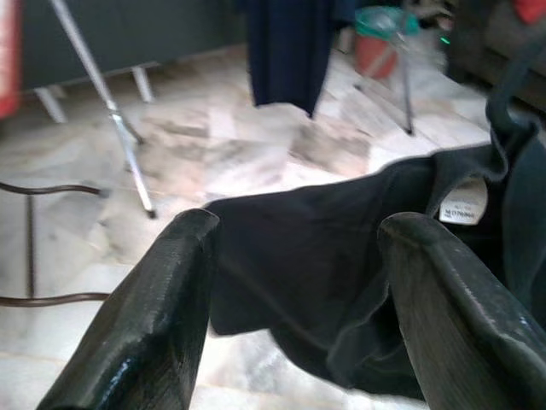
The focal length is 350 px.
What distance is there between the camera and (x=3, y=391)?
2.635ft

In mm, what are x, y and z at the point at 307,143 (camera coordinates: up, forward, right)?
(232, 1327, 116)

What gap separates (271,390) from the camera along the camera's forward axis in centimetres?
80.4

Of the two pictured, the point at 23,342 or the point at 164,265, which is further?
the point at 23,342

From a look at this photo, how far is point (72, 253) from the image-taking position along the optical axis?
1024 mm

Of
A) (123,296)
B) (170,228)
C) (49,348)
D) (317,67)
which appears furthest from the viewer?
(317,67)

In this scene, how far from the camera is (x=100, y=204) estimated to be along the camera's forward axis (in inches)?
45.25

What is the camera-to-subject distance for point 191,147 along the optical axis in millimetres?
1327

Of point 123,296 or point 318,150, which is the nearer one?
point 123,296

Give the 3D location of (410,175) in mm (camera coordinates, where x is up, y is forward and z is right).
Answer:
(17, 200, 77)

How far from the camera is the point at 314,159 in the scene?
1269 mm

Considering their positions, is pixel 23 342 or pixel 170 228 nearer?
pixel 170 228

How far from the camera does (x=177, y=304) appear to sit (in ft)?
0.198

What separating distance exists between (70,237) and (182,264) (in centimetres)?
117.6

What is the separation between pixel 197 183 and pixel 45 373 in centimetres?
67.1

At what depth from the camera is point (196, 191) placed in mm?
1178

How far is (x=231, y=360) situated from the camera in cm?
84.4

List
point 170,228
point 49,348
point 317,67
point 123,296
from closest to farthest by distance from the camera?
1. point 123,296
2. point 170,228
3. point 49,348
4. point 317,67

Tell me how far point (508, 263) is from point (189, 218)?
0.167m

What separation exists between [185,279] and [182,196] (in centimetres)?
114.2

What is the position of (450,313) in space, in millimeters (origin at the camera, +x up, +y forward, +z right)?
(-20, 64, 32)

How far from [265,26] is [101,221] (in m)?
0.809

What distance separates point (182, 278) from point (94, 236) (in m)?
1.142
